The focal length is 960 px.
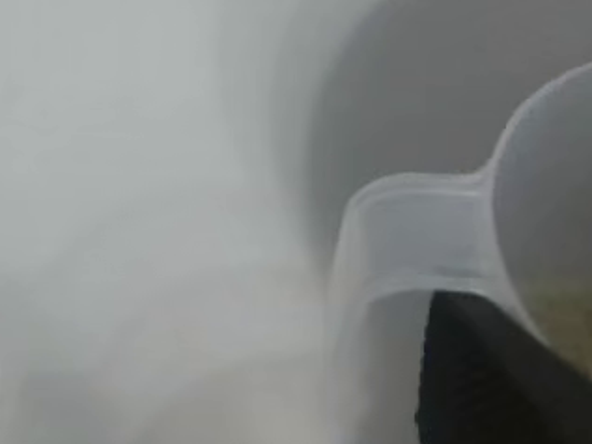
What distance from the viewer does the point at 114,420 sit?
0.199 meters

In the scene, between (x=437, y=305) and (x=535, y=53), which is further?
(x=535, y=53)

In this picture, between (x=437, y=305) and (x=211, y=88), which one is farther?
(x=211, y=88)

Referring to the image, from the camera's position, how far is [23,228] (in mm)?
228

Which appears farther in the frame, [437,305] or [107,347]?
[107,347]

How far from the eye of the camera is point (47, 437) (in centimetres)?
19.7

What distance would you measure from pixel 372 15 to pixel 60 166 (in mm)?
99

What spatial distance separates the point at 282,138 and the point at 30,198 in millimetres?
65

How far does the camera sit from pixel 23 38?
0.882 feet

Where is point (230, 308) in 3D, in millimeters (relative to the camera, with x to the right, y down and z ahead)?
(-15, 19, 215)

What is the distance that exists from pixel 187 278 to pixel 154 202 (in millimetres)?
24

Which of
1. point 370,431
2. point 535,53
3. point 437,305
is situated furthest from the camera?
point 535,53

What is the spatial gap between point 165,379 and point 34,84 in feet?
0.321

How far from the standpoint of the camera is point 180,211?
23.1 centimetres

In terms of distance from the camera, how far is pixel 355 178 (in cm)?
23.6

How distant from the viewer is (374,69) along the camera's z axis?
26.0 centimetres

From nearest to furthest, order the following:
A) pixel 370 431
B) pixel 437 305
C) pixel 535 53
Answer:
pixel 437 305 < pixel 370 431 < pixel 535 53

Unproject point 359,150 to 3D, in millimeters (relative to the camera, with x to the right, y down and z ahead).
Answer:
(16, -18, 241)

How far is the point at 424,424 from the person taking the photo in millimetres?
127

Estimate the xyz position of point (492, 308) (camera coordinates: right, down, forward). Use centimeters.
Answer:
(2.3, 1.0, 11.6)

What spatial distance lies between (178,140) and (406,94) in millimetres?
61

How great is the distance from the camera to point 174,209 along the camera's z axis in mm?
232

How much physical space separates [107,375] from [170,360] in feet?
0.045
